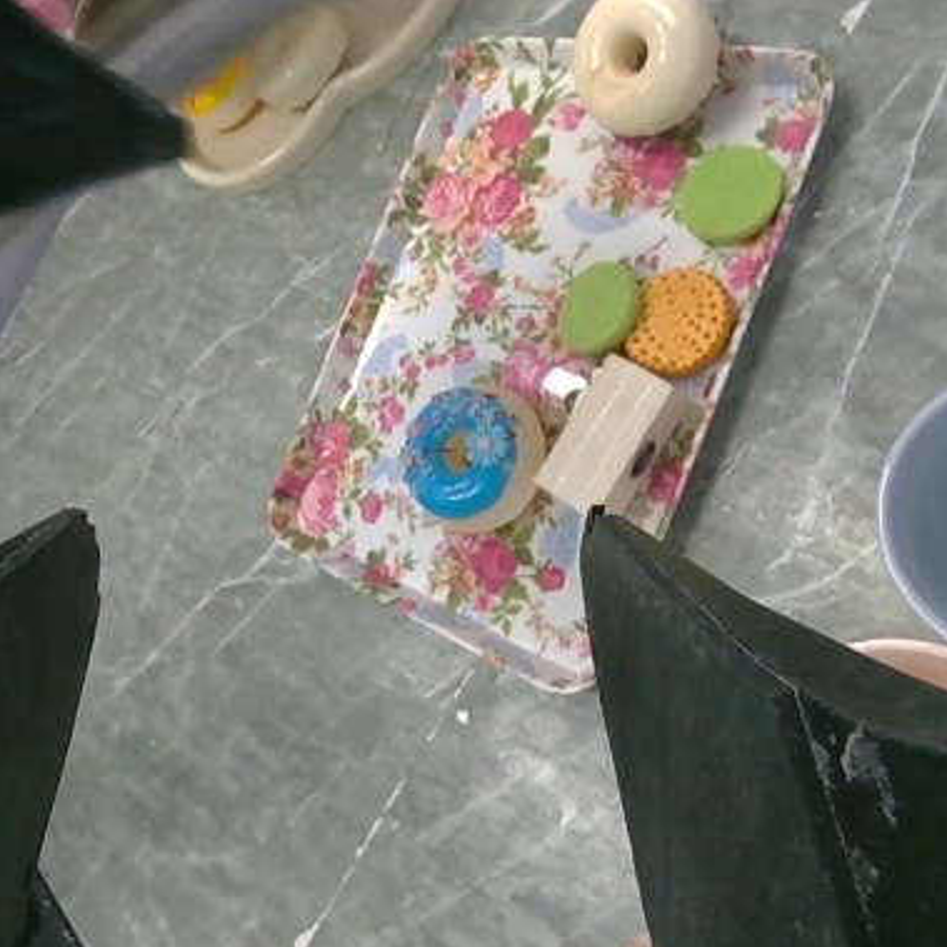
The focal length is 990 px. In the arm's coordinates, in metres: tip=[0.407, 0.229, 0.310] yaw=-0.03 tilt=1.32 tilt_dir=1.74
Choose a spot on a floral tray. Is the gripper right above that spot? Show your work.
Floral tray: pixel (518, 193)
Going straight down, the gripper lands at: (823, 693)
Gap right in the image ≈ -0.108 m
Gap up in the image ≈ 0.254 m
Image right, in the arm's axes = (cos(yaw), sin(yaw)) = (cos(-0.03), sin(-0.03)) = (1.000, -0.030)
Image up, in the arm's axes = (-sin(yaw), cos(yaw)) = (0.030, 1.000)
Move = gap right × image right + gap up × image up = -0.108 × (1.000, -0.030) + 0.254 × (0.030, 1.000) = (-0.100, 0.257) m
New position = tip + move = (0.407, 0.229) + (-0.100, 0.257) = (0.307, 0.486) m
Length of the move = √((-0.100)² + 0.257²) = 0.276 m
Lined up (within 0.02 m)? 0.276 ≥ 0.02, so no
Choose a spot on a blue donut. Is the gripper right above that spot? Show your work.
Blue donut: pixel (463, 418)
Going straight down, the gripper lands at: (823, 693)
Gap right in the image ≈ -0.128 m
Gap up in the image ≈ 0.125 m
Image right, in the arm's axes = (cos(yaw), sin(yaw)) = (cos(-0.03), sin(-0.03)) = (1.000, -0.030)
Image up, in the arm's axes = (-sin(yaw), cos(yaw)) = (0.030, 1.000)
Move = gap right × image right + gap up × image up = -0.128 × (1.000, -0.030) + 0.125 × (0.030, 1.000) = (-0.124, 0.129) m
New position = tip + move = (0.407, 0.229) + (-0.124, 0.129) = (0.283, 0.358) m
Length of the move = √((-0.124)² + 0.129²) = 0.179 m
Lined up (within 0.02 m)? 0.179 ≥ 0.02, so no
